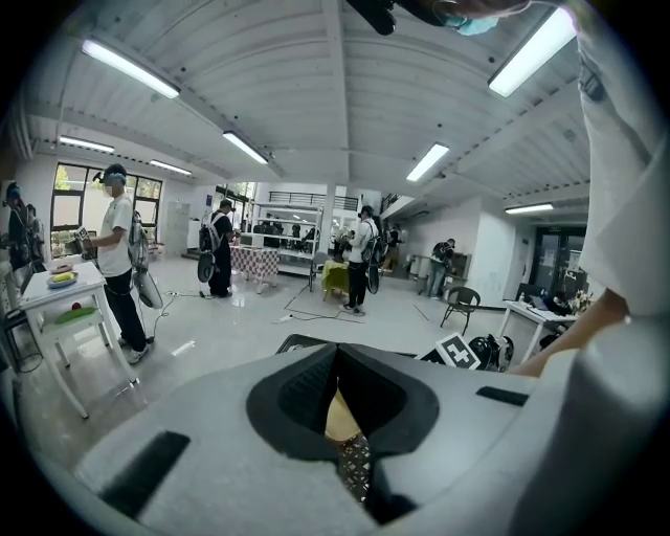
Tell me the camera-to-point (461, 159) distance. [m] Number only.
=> 2.00
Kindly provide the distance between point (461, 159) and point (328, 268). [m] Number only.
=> 3.06
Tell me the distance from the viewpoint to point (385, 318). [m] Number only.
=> 2.39
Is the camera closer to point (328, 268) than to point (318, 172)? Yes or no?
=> Yes.
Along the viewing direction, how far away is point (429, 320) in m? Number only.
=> 2.43
